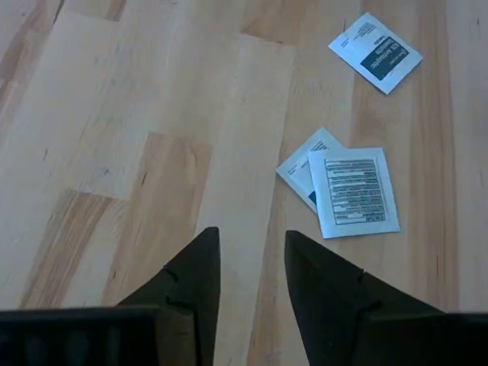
What translation, sideways and vertical only, points the jaws at the small square white packet seen at (369, 46)? No need to be exact. Say it as you would aloud. Answer: Ten centimetres right, seven centimetres up.
How far does the arm still need to advance before the fingertips are even with the small square white packet seen at (369, 46)? No need to be exact. Say it as you would aloud. Answer: Seventeen centimetres.
